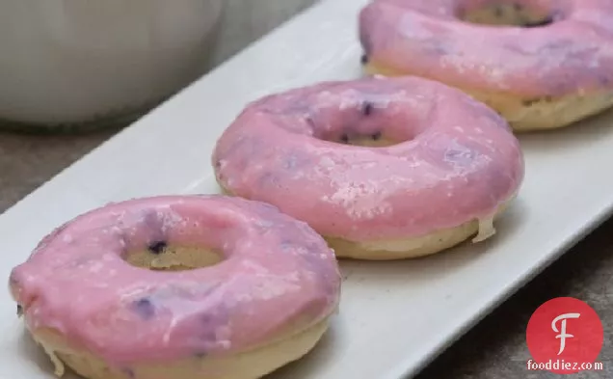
The camera sees the doughnut near (374, 164) at a depth of 16.6 inches.
From the viewpoint of this photo, the pink glaze near (178, 300) is 14.7 inches away.
When the spot at pixel (327, 8) and the spot at pixel (447, 261) are compared by camera distance, the farther is the spot at pixel (327, 8).
Along the camera's viewing axis, the spot at pixel (376, 71) is 19.3 inches out.
Seen from the camera, the spot at pixel (570, 60) lies at a depth of 18.6 inches.
